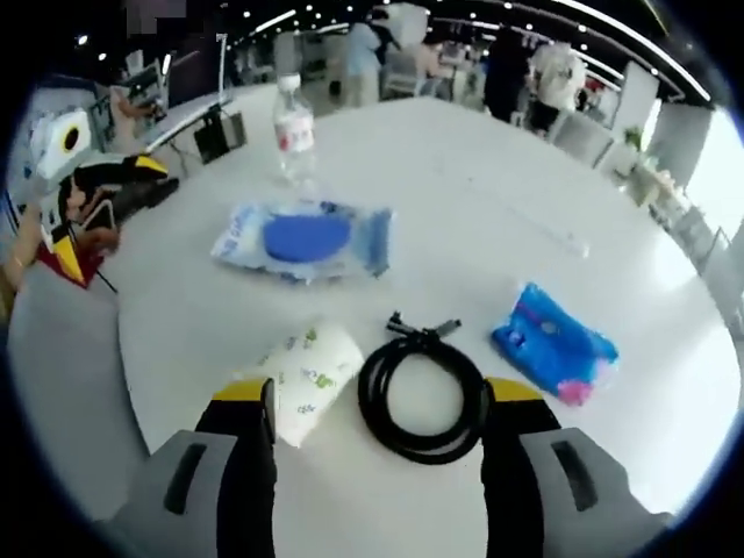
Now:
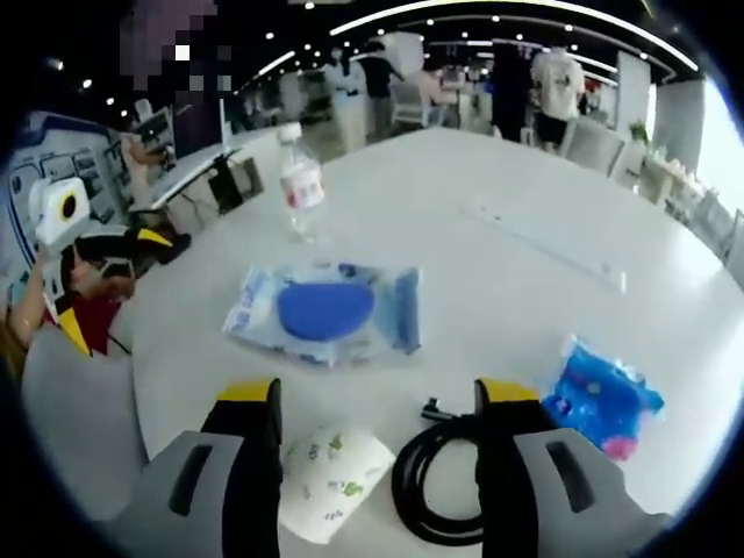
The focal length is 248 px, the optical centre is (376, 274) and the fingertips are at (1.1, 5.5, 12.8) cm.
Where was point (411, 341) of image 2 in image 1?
[380, 263]
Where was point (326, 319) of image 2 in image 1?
[306, 245]
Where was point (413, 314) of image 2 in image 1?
[384, 242]
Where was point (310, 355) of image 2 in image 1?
[290, 273]
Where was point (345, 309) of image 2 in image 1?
[324, 238]
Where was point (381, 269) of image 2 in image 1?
[360, 208]
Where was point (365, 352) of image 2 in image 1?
[339, 273]
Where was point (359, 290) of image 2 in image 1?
[338, 223]
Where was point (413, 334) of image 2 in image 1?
[383, 258]
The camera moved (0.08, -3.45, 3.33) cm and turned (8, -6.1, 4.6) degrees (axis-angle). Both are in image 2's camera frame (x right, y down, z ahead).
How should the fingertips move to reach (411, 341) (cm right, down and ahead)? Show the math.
Same point in image 1: (380, 263)
Lens distortion: small
Without the rotation = (380, 263) rotated by (-8, 6.1, -4.6) degrees = (407, 296)
Disparity in y = 296 - 341 = -45 px
Pixels from centre = 296 - 274 = 22 px
Depth = (focal length * move down - pixels from centre * move ahead) / disparity = (248 * (-3.45) - 22 * 3.33) / (-45) = (-855.6 - 73.26) / (-45) = -928.86 / (-45) = 20.6 cm
Right of the camera ~ 2.9 cm
Down from the camera ~ 5.8 cm
Offset = (right, down, depth) - fingertips = (2.9, 5.8, 20.6) - (1.1, 5.5, 12.8) = (1.8, 0.3, 7.8) cm
Between the fingers? no
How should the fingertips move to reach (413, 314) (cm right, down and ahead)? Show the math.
Same point in image 1: (384, 242)
Lens distortion: small
Without the rotation = (384, 242) rotated by (-8, 6.1, -4.6) degrees = (409, 275)
Disparity in y = 275 - 314 = -39 px
Pixels from centre = 275 - 274 = 1 px
Depth = (focal length * move down - pixels from centre * move ahead) / disparity = (248 * (-3.45) - 1 * 3.33) / (-39) = (-855.6 - 3.33) / (-39) = -858.93 / (-39) = 22.0 cm
Right of the camera = (x - centre x) * depth / focal length = (413 - 376) * 22.0 / 248 = 3.3 cm
Down from the camera = (y - centre y) * depth / focal length = (314 - 274) * 22.0 / 248 = 3.5 cm
Offset = (right, down, depth) - fingertips = (3.3, 3.5, 22.0) - (1.1, 5.5, 12.8) = (2.2, -2.0, 9.2) cm
Between the fingers? no
